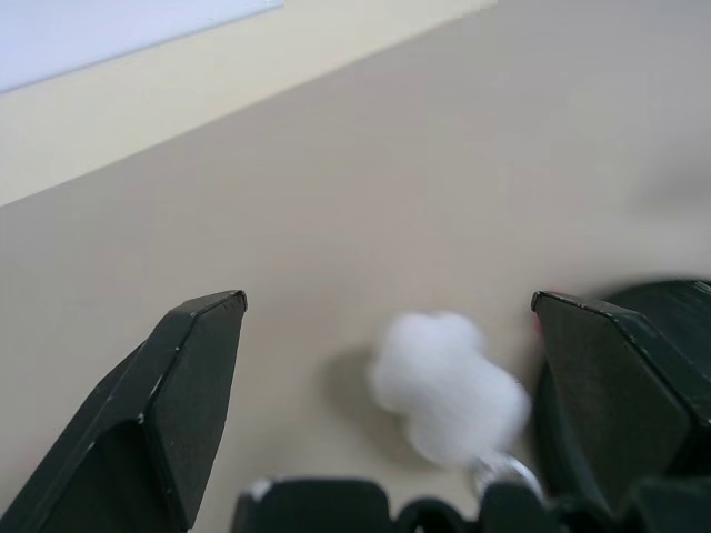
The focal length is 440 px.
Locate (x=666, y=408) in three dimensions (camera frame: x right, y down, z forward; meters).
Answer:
(0.045, 0.020, 0.062)

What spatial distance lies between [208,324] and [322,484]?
3.7 centimetres

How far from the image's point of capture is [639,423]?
0.220ft

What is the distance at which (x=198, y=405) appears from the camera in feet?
0.239

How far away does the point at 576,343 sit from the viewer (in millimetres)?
87

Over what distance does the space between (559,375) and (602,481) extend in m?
0.023

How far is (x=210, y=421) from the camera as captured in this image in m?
0.078

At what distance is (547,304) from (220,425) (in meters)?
0.075

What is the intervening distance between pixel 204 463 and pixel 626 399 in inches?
2.80

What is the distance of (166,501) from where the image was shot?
6.4 centimetres

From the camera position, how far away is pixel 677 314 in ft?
0.730

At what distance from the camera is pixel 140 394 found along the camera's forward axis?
6.1 centimetres

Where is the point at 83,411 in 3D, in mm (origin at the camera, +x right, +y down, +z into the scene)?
(-38, 20, 61)

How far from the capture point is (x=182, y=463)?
0.067m

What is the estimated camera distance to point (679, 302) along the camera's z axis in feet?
0.744

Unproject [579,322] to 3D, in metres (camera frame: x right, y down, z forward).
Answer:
(0.044, 0.011, 0.086)

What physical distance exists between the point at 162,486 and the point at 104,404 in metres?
0.015

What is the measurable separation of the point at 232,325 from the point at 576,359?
0.071 metres
